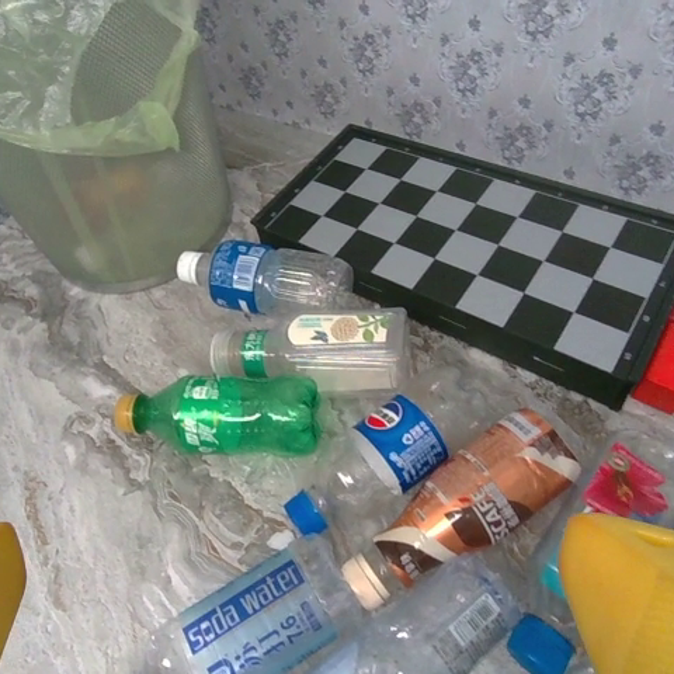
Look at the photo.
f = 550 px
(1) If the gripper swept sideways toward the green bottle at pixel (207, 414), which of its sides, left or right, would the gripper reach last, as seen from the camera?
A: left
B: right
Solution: A
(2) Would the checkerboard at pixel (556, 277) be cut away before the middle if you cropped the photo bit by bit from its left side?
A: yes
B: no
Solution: B
